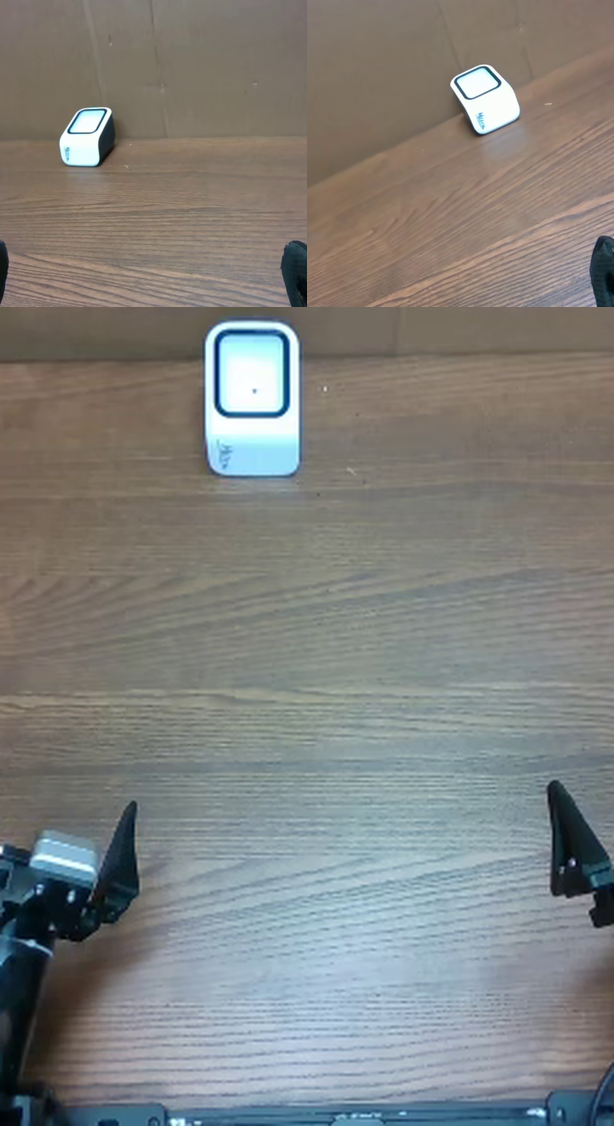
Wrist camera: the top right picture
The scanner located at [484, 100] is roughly 93 millimetres across.
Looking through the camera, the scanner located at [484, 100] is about 485 millimetres away.
